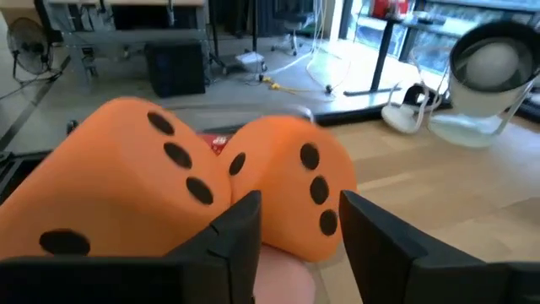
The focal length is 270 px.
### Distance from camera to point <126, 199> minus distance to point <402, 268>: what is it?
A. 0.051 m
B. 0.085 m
A

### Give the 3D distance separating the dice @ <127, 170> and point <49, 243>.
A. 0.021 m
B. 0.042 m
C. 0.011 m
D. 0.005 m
B

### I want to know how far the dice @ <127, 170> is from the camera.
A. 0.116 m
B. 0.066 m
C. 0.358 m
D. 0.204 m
A

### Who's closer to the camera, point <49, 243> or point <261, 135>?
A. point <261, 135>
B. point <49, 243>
B

